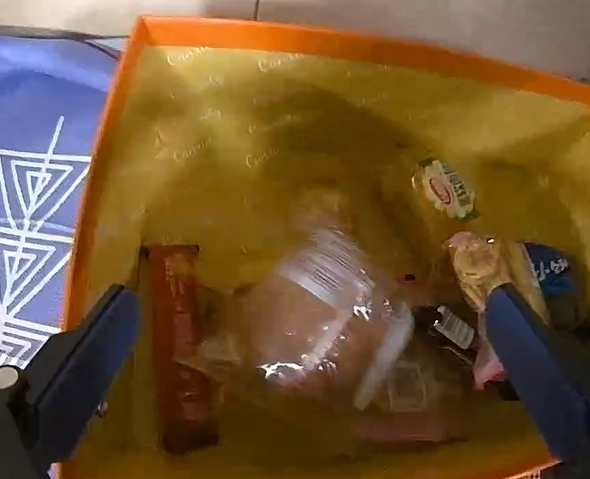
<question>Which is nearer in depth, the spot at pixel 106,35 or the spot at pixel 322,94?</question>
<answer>The spot at pixel 322,94.</answer>
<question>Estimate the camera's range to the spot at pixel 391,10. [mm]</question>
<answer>289 millimeters.</answer>
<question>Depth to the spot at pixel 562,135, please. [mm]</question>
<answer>281 millimeters.</answer>
